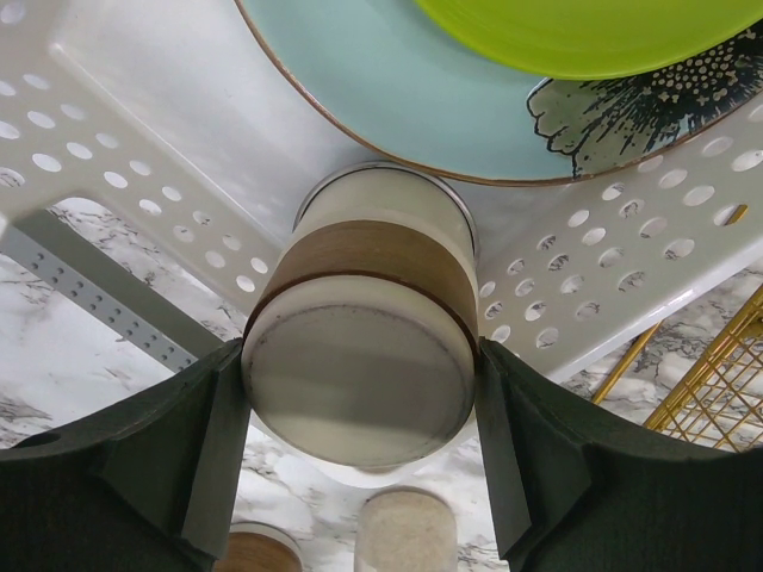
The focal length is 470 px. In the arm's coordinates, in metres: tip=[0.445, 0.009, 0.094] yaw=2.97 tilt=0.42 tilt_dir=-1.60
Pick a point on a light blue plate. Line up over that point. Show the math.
Light blue plate: at (448, 112)
Going straight down, the gripper lands at: (364, 350)
Offset right in the image ≈ 0.026 m
Offset up in the image ≈ 0.066 m
Image right, in the arm's axes = (cos(yaw), sin(yaw)) = (cos(2.97), sin(2.97)) = (-0.985, 0.171)
Image up, in the arm's axes = (-sin(yaw), cos(yaw)) = (-0.171, -0.985)
Move = offset right · image right + offset up · image up = 0.026 · (-0.985, 0.171) + 0.066 · (-0.171, -0.985) = (-0.037, -0.061) m
Goal = tip + move = (0.445, 0.009) + (-0.037, -0.061) = (0.408, -0.052) m
Length of the move = √((-0.037)² + (-0.061)²) = 0.071 m
Lined up already (within 0.02 m)? 0.071 ≥ 0.02, so no
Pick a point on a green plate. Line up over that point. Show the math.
Green plate: at (554, 38)
Going straight down, the gripper lands at: (364, 350)
Offset right in the image ≈ 0.057 m
Offset up in the image ≈ 0.089 m
Image right, in the arm's axes = (cos(yaw), sin(yaw)) = (cos(2.97), sin(2.97)) = (-0.985, 0.171)
Image up, in the arm's axes = (-sin(yaw), cos(yaw)) = (-0.171, -0.985)
Move = offset right · image right + offset up · image up = 0.057 · (-0.985, 0.171) + 0.089 · (-0.171, -0.985) = (-0.071, -0.078) m
Goal = tip + move = (0.445, 0.009) + (-0.071, -0.078) = (0.374, -0.069) m
Length of the move = √((-0.071)² + (-0.078)²) = 0.105 m
Lined up already (within 0.02 m)? 0.105 ≥ 0.02, so no
